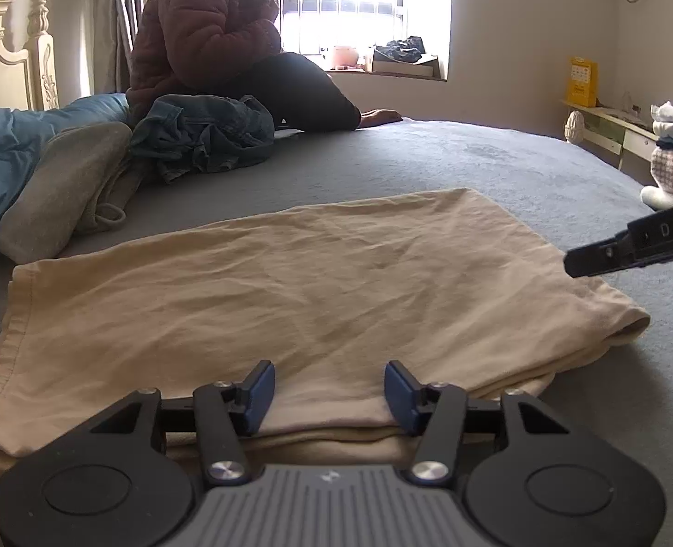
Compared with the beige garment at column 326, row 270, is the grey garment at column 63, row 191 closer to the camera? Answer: nope
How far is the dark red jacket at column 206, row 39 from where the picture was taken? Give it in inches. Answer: 22.1in
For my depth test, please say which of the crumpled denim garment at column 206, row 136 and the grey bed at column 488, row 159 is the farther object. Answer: the grey bed
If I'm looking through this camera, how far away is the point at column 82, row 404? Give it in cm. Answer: 13.1cm
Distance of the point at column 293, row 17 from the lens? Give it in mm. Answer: 1748mm
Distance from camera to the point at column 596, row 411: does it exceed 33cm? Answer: nope
